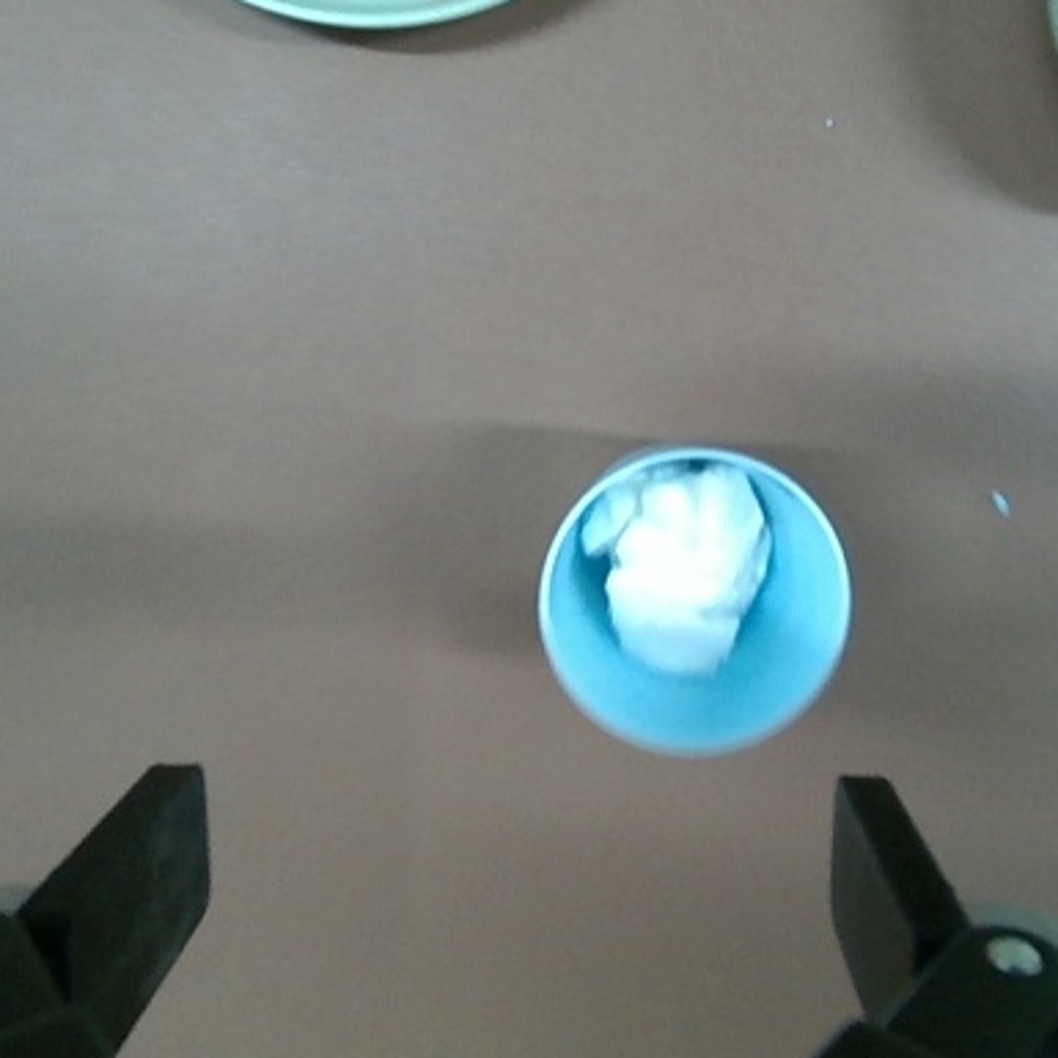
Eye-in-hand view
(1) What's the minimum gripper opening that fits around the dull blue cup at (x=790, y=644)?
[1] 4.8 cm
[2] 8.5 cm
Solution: [2] 8.5 cm
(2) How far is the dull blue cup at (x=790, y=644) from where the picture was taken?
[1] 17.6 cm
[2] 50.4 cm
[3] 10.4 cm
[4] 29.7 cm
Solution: [4] 29.7 cm
